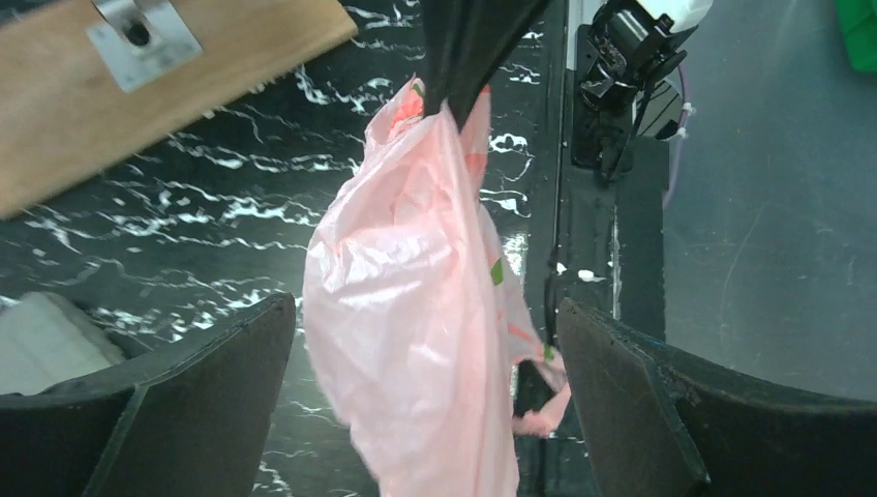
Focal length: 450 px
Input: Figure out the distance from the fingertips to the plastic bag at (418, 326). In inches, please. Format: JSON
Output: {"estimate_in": 0.4}
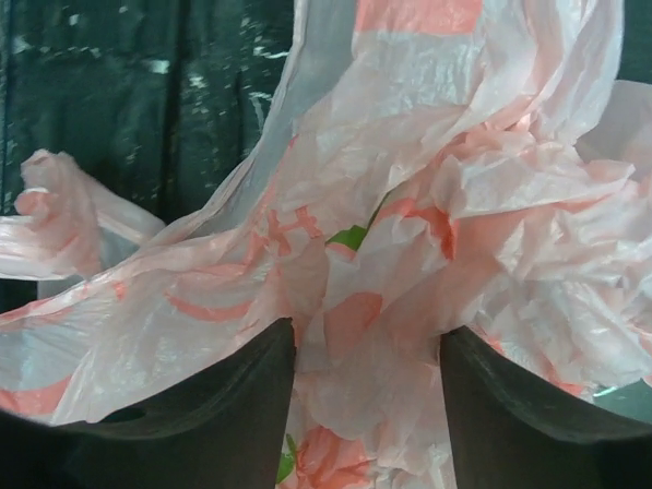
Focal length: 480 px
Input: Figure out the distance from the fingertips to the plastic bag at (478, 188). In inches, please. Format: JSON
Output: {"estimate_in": 2.2}
